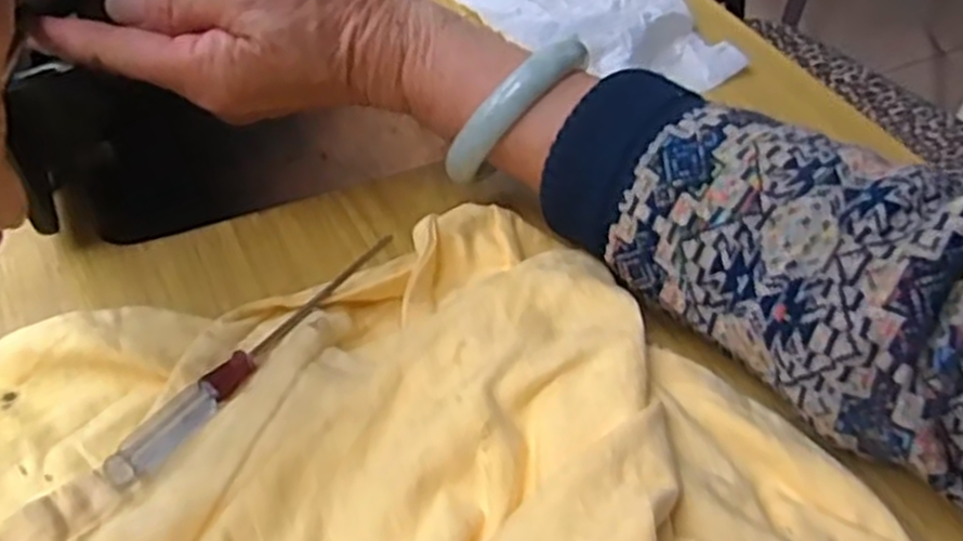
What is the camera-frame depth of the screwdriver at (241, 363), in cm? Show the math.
Opposite edges: (124, 488), (389, 235)
Real size across the line of sight ≈ 12.5 cm
Apparent size = √((389 − 124)² + (488 − 235)²) = 366 px
Focal length ≈ 860 px
Distance = focal length × real size / apparent size = 860 × 12.5 / 366 = 29.4 cm
